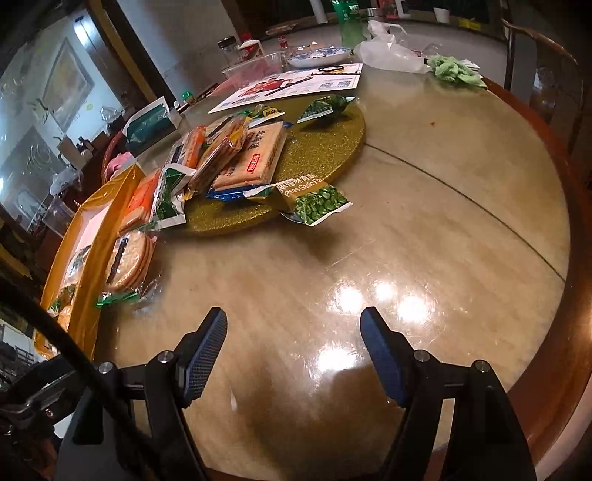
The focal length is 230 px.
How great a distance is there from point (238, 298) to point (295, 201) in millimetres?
95

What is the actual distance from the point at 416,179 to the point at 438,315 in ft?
0.422

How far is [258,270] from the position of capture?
19.0 cm

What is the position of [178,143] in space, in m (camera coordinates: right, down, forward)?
(-0.167, -0.156, 0.274)

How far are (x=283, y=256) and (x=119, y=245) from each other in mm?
189

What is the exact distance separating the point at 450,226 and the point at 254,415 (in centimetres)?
20.8

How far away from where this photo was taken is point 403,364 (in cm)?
6.6

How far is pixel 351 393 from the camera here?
0.395ft

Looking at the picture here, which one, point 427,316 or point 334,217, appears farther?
point 334,217

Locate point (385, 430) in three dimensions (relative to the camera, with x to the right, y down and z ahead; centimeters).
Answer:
(5.7, 11.1, 10.0)

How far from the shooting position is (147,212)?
22.4 cm

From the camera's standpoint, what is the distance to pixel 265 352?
152 mm

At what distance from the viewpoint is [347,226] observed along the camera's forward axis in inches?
7.32

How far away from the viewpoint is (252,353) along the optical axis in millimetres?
154

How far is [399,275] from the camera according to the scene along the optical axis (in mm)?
151

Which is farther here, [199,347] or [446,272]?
[446,272]

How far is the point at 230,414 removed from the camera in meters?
0.131

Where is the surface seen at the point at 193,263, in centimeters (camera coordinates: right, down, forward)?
(-10.2, 1.3, 21.8)

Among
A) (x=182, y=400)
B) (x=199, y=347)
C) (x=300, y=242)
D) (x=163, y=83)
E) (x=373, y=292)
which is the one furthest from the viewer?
(x=163, y=83)

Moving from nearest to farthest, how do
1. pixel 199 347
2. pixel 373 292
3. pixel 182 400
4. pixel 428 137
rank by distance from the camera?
pixel 182 400, pixel 199 347, pixel 373 292, pixel 428 137

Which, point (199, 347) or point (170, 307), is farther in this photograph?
point (170, 307)

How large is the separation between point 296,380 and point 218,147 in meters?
0.201

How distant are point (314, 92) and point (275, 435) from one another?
43.5 centimetres
